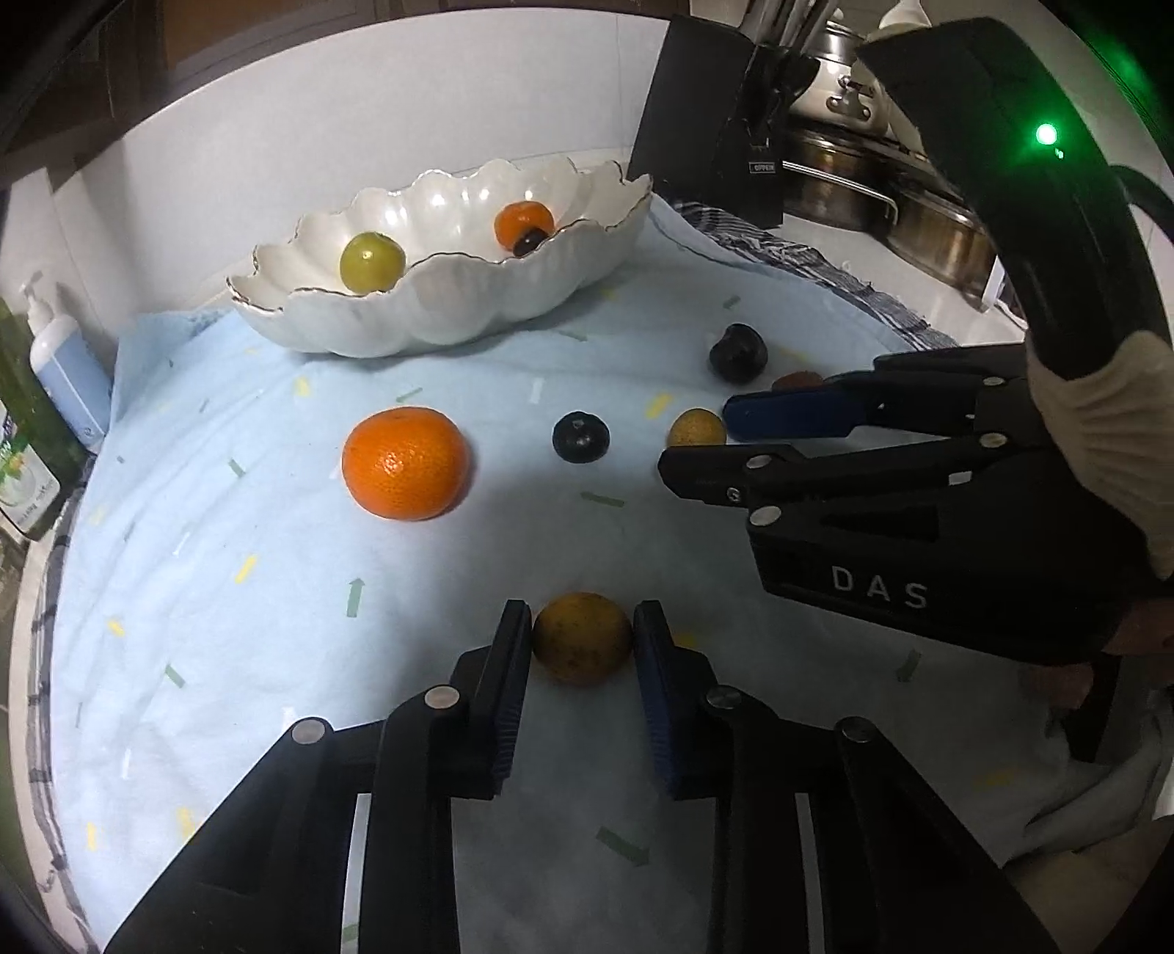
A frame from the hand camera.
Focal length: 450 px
[request] Taking the dark cherry-like fruit located at 580,439 as the starting point, is the brown-green round fruit located at 580,630 up or down in the frame?
[reply] down
[request] Would getting the white scalloped bowl located at 462,289 to the brown-green round fruit located at 580,630 involve moving it closer to the camera or farther from the camera?
[reply] closer
[request] With the camera as the reference point, is the dark cherry-like fruit located at 580,439 closer or farther than the brown-green round fruit located at 580,630?
[reply] farther
[request] Hey, quick question: would the dark cherry-like fruit located at 580,439 be too wide for the gripper if the fingers open to 3.6 cm? Reply YES or NO.
[reply] NO.
[request] Relative to the photo, should the white scalloped bowl located at 462,289 be pushed down or up so it arrives at the dark cherry-like fruit located at 580,439?
[reply] down
[request] Is the brown-green round fruit located at 580,630 wider than 1 cm in width? Reply YES or NO.
[reply] YES.
